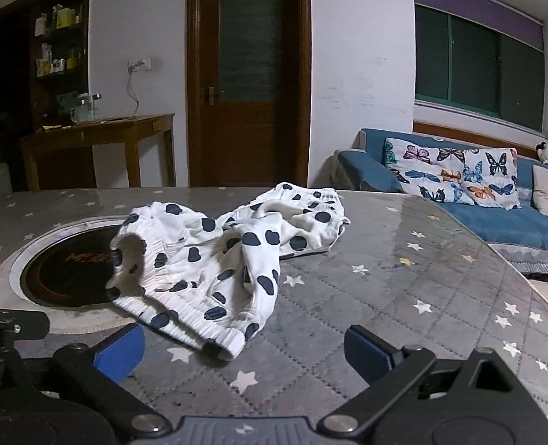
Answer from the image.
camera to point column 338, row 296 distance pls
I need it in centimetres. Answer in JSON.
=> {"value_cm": 33.3}
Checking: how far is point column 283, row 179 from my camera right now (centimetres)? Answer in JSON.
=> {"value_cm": 263.0}
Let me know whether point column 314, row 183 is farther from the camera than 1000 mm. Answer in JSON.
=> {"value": true}
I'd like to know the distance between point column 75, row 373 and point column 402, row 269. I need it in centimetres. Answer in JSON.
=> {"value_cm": 39.4}
